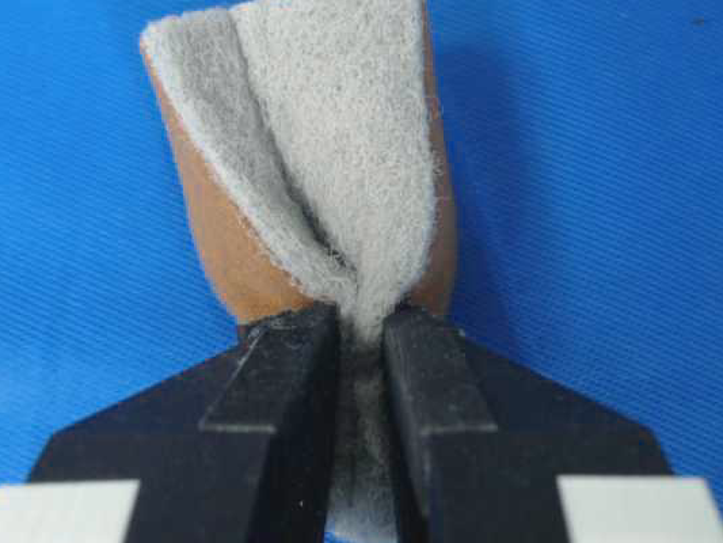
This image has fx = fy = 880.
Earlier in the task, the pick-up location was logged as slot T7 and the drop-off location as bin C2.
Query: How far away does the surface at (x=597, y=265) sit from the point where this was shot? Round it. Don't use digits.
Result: nineteen centimetres
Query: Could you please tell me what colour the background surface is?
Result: Bright blue
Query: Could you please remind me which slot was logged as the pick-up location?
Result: Slot T7
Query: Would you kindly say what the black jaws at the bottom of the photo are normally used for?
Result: Gripping and holding objects
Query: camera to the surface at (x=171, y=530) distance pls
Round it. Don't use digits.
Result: seven centimetres
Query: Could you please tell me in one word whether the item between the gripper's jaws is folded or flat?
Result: Folded
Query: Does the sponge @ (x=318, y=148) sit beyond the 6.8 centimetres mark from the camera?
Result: yep
